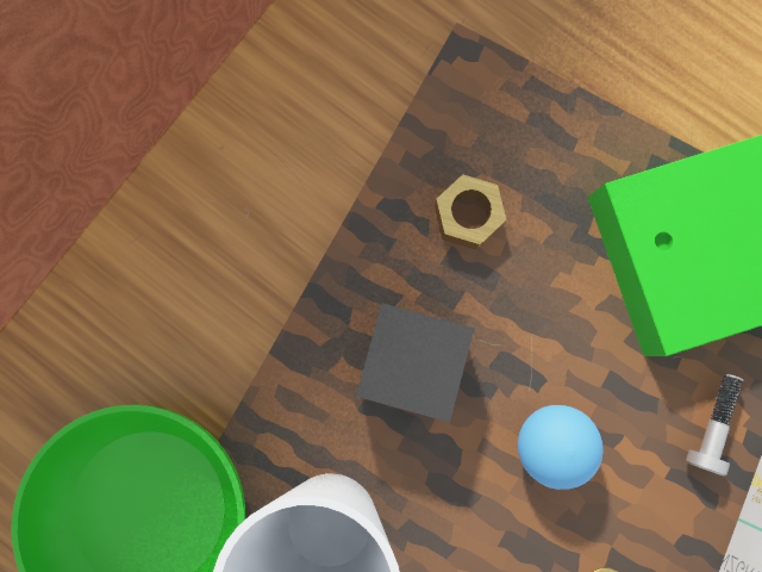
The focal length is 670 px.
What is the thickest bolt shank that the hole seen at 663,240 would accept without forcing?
0.009 meters
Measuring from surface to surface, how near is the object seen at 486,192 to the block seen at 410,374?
0.043 meters
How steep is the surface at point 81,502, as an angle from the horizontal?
0 deg
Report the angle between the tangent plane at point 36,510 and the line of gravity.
22 deg
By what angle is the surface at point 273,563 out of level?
84 deg
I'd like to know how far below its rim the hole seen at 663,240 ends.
0.006 meters
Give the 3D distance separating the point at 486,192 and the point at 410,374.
0.103 meters
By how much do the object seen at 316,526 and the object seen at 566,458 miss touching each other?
0.073 meters
